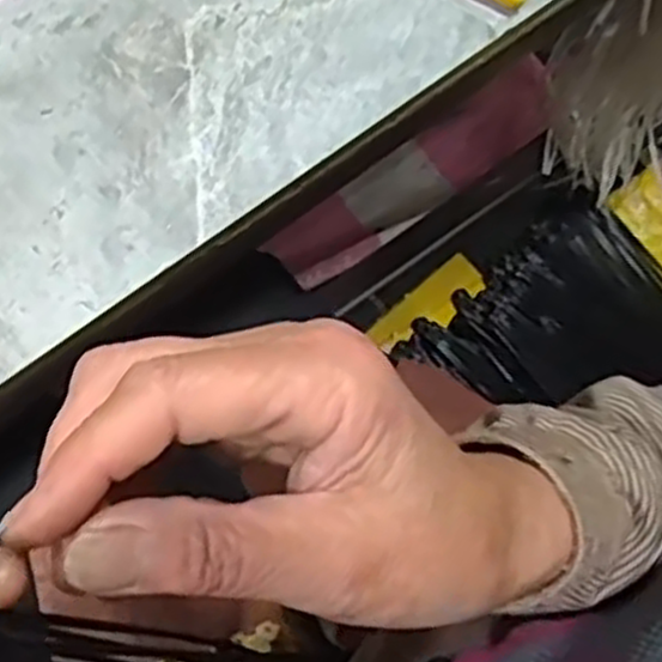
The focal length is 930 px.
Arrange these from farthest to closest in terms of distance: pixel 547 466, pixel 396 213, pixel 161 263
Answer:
pixel 396 213, pixel 161 263, pixel 547 466

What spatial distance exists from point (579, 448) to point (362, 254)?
0.960m

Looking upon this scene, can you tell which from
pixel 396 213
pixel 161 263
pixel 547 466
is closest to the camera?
pixel 547 466

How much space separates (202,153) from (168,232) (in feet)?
0.131

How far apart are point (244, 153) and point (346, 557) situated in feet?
0.756

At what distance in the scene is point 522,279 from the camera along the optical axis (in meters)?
1.206

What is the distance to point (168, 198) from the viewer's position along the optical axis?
39.2 cm

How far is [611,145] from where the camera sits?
109.7 cm

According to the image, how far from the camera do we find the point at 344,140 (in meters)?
0.412

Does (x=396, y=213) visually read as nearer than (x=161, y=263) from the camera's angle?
No

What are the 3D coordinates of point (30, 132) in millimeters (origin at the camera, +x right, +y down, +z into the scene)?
(-132, -88, 393)

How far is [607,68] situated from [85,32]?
2.397 feet

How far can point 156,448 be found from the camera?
20.6 centimetres

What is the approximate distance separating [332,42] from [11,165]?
0.156m

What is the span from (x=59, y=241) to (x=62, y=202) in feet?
0.058

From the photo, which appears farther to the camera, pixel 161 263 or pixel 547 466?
pixel 161 263

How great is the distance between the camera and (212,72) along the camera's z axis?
41.3cm

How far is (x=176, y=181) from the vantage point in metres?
0.394

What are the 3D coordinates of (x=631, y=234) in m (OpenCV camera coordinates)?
(0.396, -0.133, 1.317)

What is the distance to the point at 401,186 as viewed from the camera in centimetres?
132.9

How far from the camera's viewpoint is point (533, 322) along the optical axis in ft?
3.865

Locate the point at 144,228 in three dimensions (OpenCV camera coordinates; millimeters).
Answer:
(-80, -44, 387)
